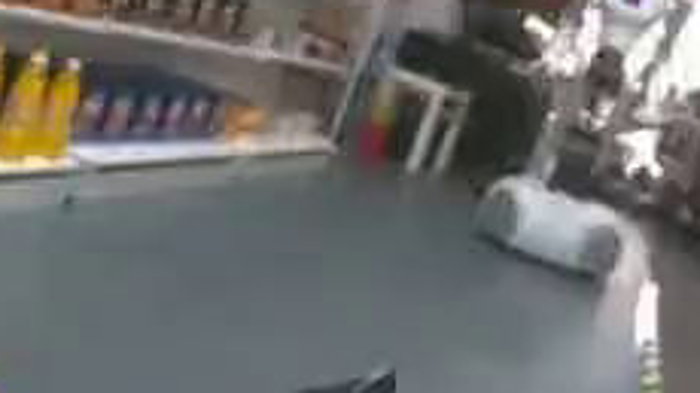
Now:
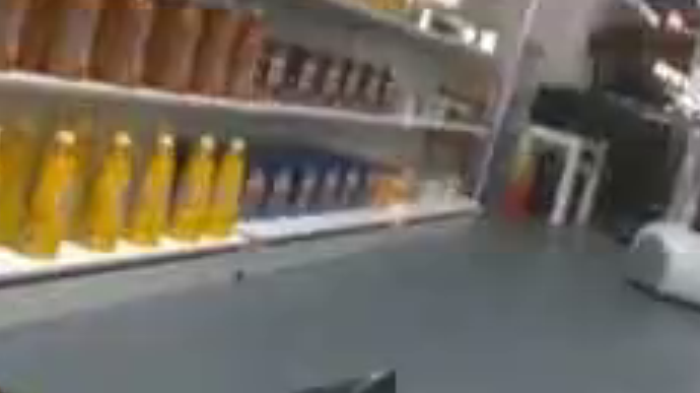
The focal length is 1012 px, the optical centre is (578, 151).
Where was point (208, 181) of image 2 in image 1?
[38, 99]
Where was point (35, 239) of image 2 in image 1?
out of view
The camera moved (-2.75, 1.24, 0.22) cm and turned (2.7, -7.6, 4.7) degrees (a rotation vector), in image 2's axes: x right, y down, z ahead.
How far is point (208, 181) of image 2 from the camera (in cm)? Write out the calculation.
In image 1: (38, 99)
Lens distortion: small
Without the rotation = (38, 99) rotated by (-2.7, 7.6, -4.7) degrees = (200, 185)
Parallax in x = 200 - 208 = -8 px, too small to triangulate
Depth by eye ≈ 225.6 cm
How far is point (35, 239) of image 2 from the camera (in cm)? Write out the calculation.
In image 1: out of view, so can't triangulate
Depth by eye ≈ 184.1 cm
